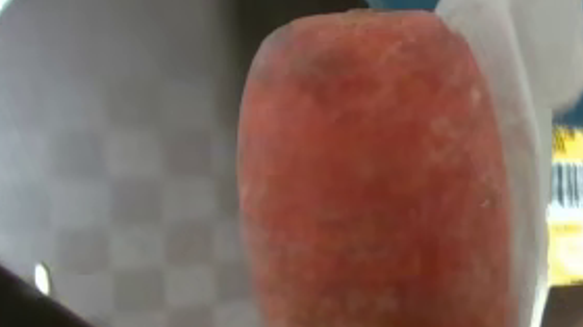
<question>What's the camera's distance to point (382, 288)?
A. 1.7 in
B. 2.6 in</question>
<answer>B.</answer>
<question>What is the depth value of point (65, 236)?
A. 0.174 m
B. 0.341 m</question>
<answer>A.</answer>
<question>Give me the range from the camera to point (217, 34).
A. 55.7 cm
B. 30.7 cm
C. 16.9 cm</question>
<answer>C.</answer>
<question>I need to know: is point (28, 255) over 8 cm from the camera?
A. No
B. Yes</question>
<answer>B.</answer>
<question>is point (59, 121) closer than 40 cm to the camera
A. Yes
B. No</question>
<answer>A.</answer>
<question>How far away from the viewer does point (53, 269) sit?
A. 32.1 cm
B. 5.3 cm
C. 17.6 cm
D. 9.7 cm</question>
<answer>C.</answer>
